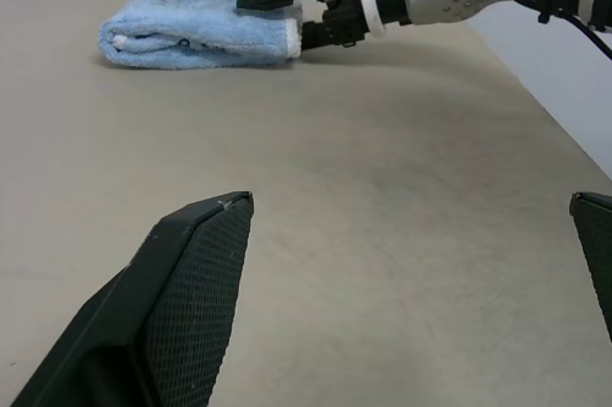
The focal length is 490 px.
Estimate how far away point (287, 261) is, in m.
0.211
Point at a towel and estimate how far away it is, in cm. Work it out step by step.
Position in the image: (183, 22)
Edge pixels: (108, 19), (300, 9)
Size in the image = √((300 − 108)² + (19 − 9)²) = 192 px
Actual size ≈ 14.4 cm
Depth = focal length × actual size / size in the image = 490 × 14.4 / 192 = 36.8 cm
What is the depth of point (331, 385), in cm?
16.5
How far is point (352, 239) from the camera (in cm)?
22.6
